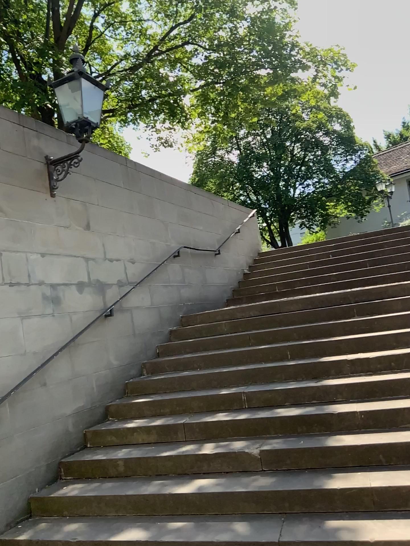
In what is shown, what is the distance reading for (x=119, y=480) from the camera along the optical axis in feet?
11.3

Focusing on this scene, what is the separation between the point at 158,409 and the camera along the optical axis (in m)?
4.11

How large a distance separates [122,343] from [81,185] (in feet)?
5.75

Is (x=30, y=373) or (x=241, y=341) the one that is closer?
(x=30, y=373)

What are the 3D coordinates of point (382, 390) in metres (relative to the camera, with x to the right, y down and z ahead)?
(1.41, 0.95, 3.65)

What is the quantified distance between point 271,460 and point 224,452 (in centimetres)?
38

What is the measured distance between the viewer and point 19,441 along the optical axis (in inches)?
135

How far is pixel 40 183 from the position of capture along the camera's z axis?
4.28 meters

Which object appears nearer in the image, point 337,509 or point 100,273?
point 337,509

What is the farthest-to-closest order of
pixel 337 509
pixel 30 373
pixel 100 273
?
1. pixel 100 273
2. pixel 30 373
3. pixel 337 509

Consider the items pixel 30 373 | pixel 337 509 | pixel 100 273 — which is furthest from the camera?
pixel 100 273

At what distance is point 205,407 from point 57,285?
1.73 meters

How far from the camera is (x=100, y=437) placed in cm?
388

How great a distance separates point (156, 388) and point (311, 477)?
6.18ft

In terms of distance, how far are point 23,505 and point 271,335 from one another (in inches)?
110

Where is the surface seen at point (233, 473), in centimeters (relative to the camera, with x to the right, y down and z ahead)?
(19, 143, 323)

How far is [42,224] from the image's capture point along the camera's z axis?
416 cm

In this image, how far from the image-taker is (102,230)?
497 cm

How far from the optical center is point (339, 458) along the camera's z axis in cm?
313

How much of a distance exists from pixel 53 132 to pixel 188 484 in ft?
11.2

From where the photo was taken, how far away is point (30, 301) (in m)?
3.83

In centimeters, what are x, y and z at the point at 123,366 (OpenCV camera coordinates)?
(-86, 100, 479)
